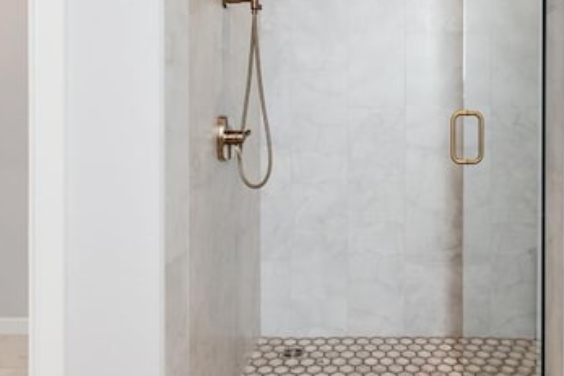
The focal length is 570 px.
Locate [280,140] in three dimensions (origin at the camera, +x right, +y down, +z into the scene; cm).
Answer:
(0, -23, 278)

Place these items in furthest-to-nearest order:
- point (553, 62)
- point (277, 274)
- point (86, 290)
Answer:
1. point (277, 274)
2. point (86, 290)
3. point (553, 62)

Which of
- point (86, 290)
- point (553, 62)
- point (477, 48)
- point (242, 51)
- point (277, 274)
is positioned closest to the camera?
point (553, 62)

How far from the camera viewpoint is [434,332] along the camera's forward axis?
9.08ft

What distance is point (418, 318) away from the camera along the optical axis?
2.78 m

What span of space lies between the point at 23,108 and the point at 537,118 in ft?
8.49

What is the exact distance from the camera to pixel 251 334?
2666 mm

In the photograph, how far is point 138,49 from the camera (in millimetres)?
1369

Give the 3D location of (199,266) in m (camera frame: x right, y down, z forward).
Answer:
(-0.24, 0.23, 1.79)

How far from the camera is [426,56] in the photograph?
2.64 metres

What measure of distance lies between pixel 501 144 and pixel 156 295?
108 centimetres

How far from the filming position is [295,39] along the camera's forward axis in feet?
8.87

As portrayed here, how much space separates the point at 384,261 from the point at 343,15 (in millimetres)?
1208

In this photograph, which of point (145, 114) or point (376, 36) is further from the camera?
point (376, 36)

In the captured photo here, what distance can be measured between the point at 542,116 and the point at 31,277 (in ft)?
4.18

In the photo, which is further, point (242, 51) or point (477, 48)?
point (242, 51)

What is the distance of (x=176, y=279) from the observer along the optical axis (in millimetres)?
1547

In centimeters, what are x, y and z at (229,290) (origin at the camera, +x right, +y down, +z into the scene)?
(-18, 38, 225)

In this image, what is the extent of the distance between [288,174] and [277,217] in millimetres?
212

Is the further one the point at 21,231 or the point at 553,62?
the point at 21,231

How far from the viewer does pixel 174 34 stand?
4.80ft

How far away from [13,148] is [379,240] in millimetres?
1903

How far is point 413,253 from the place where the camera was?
2769mm
